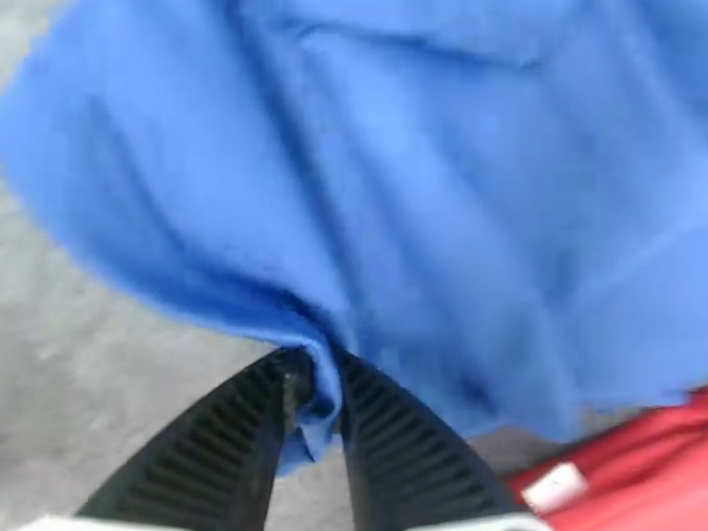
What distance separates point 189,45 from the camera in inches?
4.20

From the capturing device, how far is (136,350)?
0.444 feet

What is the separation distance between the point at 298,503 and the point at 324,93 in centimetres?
11.9

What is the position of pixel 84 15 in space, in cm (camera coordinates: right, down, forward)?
(-5.1, -4.7, 10.4)

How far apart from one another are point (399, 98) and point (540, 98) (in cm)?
3.3

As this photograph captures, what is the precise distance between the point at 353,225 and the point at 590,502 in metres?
0.102

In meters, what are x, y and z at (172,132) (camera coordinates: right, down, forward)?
(-0.037, -0.027, 0.112)

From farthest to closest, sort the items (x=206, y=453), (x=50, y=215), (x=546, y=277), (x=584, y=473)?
(x=584, y=473) > (x=546, y=277) > (x=50, y=215) > (x=206, y=453)

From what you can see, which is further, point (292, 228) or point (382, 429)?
point (292, 228)

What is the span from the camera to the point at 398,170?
0.123 m

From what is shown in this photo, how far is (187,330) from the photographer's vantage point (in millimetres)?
135

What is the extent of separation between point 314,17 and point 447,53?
0.095 feet

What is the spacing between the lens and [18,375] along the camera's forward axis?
13.2cm

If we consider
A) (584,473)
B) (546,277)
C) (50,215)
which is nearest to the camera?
(50,215)

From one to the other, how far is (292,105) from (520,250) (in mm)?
63

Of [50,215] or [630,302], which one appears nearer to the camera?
[50,215]

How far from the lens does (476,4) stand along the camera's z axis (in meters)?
0.114

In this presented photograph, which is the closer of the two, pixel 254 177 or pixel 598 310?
pixel 254 177

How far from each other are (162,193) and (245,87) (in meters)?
0.028

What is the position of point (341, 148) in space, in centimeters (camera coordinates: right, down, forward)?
(-0.3, -2.6, 12.1)

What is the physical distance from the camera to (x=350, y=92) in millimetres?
117

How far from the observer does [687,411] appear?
0.544 feet

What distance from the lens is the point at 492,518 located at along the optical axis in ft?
0.263
